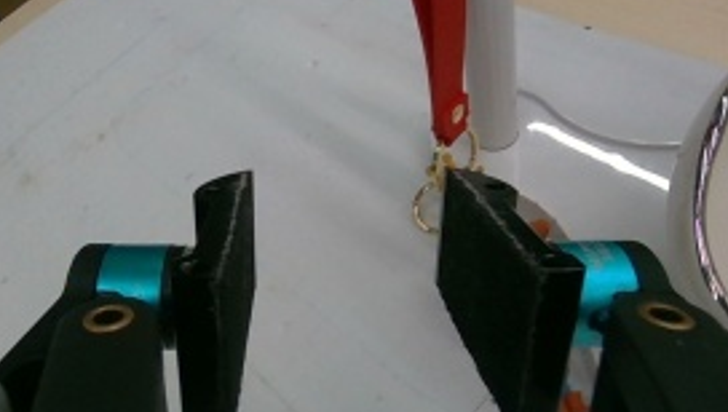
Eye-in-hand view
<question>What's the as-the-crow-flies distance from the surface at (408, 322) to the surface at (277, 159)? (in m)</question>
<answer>0.117</answer>
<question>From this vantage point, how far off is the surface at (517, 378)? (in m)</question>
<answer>0.084</answer>
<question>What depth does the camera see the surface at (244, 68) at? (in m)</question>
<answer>0.359</answer>
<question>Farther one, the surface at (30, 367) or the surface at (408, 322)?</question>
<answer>surface at (408, 322)</answer>
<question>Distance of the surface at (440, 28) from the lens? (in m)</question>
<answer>0.196</answer>
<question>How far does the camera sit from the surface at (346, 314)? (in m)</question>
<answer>0.248</answer>
